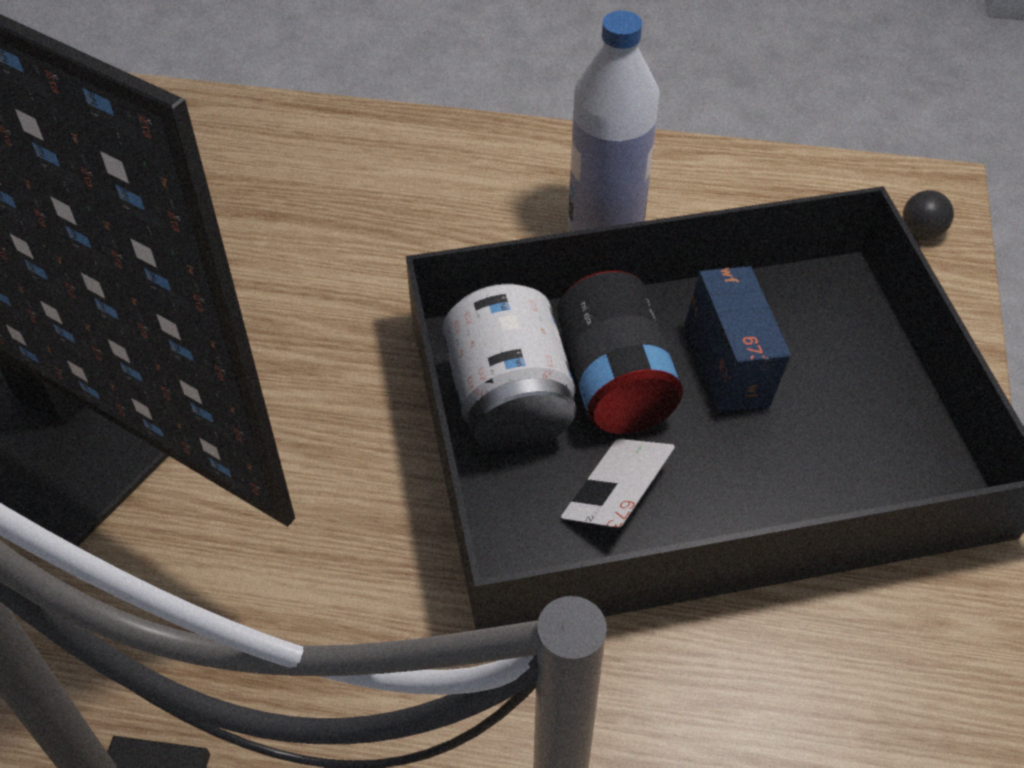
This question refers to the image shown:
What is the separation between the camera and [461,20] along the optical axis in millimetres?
2458

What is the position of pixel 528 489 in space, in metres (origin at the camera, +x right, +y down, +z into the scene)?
(0.012, 0.079, 0.903)

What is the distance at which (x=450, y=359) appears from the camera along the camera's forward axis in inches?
36.01

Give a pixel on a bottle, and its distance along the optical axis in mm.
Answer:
(613,130), 952 mm

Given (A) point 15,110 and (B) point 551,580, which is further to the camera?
(B) point 551,580

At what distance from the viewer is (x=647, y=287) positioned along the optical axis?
1031 millimetres

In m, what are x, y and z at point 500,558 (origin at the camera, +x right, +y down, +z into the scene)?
(-0.008, 0.125, 0.866)

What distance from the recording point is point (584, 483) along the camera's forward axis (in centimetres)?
90.6

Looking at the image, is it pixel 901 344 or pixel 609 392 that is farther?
pixel 901 344

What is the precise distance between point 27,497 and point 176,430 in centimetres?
19.3

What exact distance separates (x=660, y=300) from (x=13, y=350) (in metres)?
0.507

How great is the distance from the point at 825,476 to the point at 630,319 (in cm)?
18.8

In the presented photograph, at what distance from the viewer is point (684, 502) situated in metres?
0.896

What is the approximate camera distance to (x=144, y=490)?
2.975 feet

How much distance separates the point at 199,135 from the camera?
45.65 inches

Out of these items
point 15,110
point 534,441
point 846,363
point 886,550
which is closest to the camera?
point 15,110

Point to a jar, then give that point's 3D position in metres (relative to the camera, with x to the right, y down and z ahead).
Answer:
[509,368], at (-0.002, -0.011, 0.865)

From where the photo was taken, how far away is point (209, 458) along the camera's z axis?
0.774 meters

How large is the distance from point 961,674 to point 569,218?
491 mm
